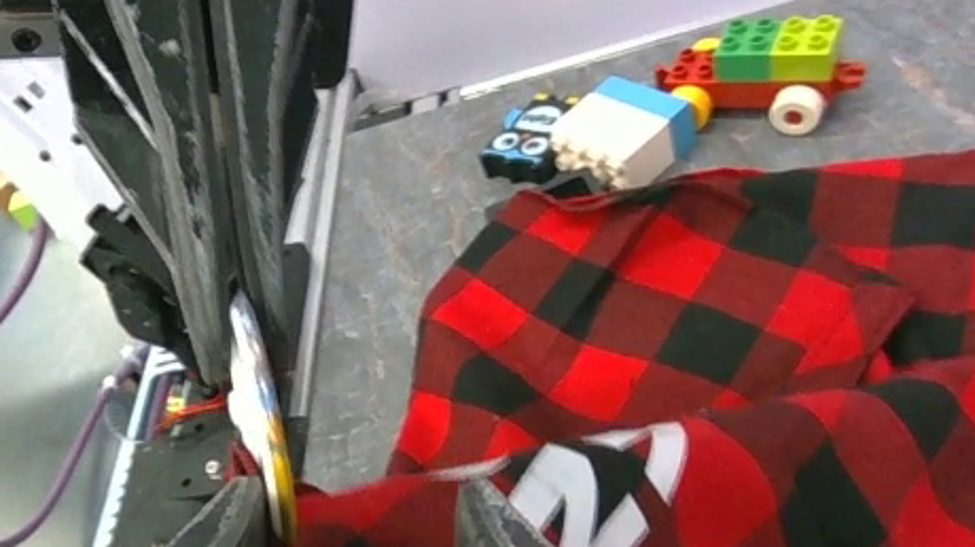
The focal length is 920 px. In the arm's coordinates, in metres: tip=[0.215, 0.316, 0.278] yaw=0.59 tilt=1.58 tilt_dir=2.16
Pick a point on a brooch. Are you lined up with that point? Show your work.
Brooch: at (261, 414)
Going straight down, the gripper lands at: (382, 526)
Error right in the picture ≈ -0.010 m
Error up in the picture ≈ 0.007 m
Picture right, in the arm's axes = (cos(yaw), sin(yaw)) = (cos(0.59), sin(0.59)) = (0.831, 0.556)
Picture up, in the arm's axes = (-sin(yaw), cos(yaw)) = (-0.556, 0.831)
Move = error right × picture right + error up × picture up = -0.010 × (0.831, 0.556) + 0.007 × (-0.556, 0.831) = (-0.012, 0.000) m
Goal = tip + move = (0.215, 0.316) + (-0.012, 0.000) = (0.203, 0.316) m
Length of the move = √((-0.012)² + 0.000²) = 0.012 m
Lined up (within 0.02 m)? 0.012 < 0.02, so yes
